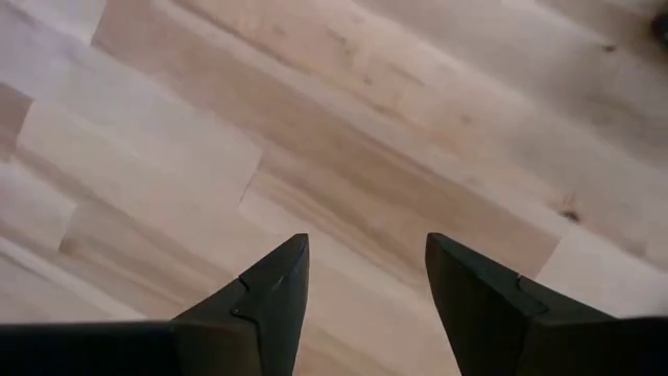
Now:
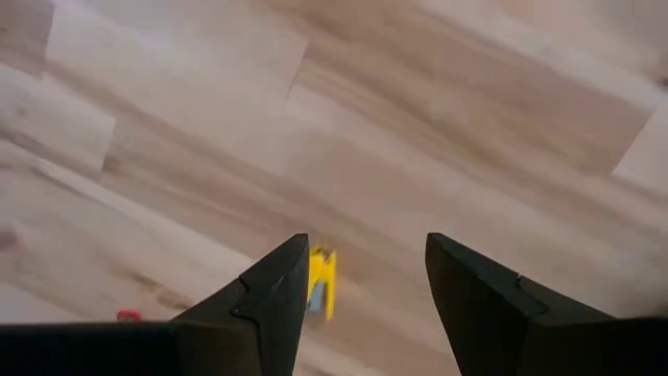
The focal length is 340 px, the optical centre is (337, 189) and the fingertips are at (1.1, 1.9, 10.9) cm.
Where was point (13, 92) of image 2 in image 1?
out of view
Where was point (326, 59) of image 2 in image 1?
[278, 170]
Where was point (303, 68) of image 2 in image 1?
[256, 176]
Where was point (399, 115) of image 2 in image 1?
[341, 224]
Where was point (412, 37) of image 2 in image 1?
[357, 158]
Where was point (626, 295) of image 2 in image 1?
out of view
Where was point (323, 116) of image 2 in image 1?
[272, 220]
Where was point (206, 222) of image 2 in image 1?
[157, 309]
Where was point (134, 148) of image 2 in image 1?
[93, 235]
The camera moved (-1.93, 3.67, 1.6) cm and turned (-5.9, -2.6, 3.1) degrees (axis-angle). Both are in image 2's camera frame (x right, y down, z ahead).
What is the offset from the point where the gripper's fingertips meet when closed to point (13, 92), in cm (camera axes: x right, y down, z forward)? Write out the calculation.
Same point in image 1: out of view, so can't triangulate
Depth by eye ≈ 19.7 cm
Right of the camera ≈ -19.1 cm
Down from the camera ≈ -5.7 cm
Offset = (right, down, depth) - fingertips = (-19.1, -5.7, 19.7) - (1.1, 1.9, 10.9) = (-20.2, -7.6, 8.8) cm
Is that point where the fingertips would close? no
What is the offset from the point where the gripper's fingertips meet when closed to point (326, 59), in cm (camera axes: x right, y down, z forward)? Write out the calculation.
Same point in image 1: (278, 170)
Lens distortion: small
Without the rotation = (278, 170) rotated by (5.9, 2.6, -3.1) degrees = (291, 138)
Disparity in y = 138 - 59 = 79 px
Pixels from centre = 138 - 189 = -51 px
Depth = (focal length × move down - pixels from centre × move ahead) / disparity = (340 × 3.67 - (-51) × 1.6) / 79 = (1247.8 - (-81.6)) / 79 = 1329.4 / 79 = 16.8 cm
Right of the camera = (x - centre x) × depth / focal length = (326 - 337) × 16.8 / 340 = -0.5 cm
Down from the camera = (y - centre y) × depth / focal length = (59 - 189) × 16.8 / 340 = -6.4 cm
Offset = (right, down, depth) - fingertips = (-0.5, -6.4, 16.8) - (1.1, 1.9, 10.9) = (-1.6, -8.3, 5.9) cm
Is that point where the fingertips would close? no
